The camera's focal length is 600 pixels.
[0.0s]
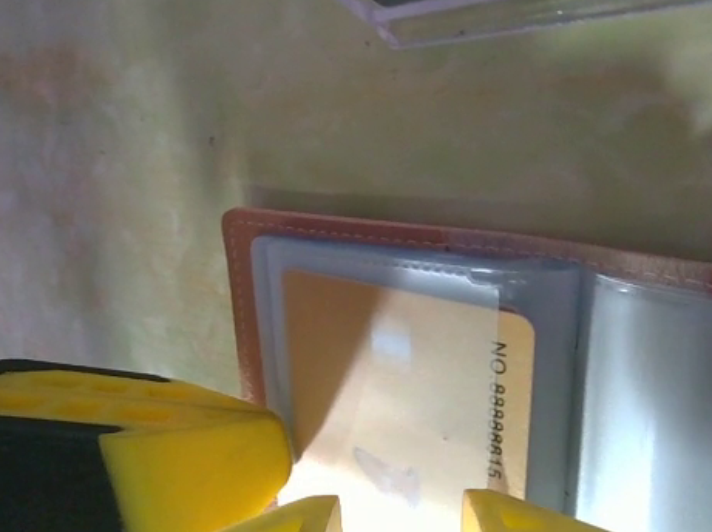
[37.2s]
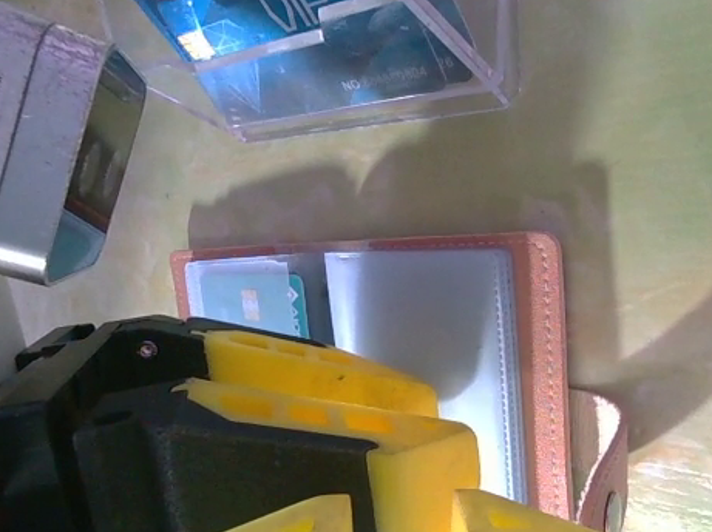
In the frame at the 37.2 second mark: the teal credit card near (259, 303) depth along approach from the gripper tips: 4.4 inches
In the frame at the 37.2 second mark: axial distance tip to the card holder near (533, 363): 2.4 inches
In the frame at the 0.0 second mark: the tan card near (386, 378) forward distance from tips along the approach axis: 1.0 inches
